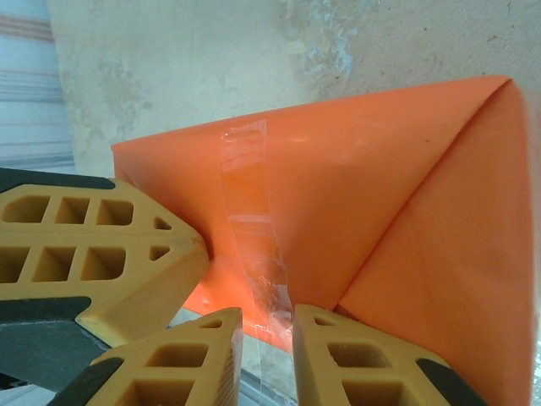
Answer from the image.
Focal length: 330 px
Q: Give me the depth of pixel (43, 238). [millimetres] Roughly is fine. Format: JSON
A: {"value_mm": 90}
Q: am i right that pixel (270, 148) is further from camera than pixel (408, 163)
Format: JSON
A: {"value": true}
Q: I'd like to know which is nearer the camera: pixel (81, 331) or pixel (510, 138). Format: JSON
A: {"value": "pixel (510, 138)"}
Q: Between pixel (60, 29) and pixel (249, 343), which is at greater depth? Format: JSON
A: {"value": "pixel (60, 29)"}
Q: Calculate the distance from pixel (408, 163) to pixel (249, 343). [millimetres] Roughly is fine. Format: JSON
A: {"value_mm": 337}
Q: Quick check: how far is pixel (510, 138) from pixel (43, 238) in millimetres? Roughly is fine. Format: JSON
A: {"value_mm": 109}
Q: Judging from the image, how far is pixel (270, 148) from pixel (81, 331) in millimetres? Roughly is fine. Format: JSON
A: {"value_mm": 66}
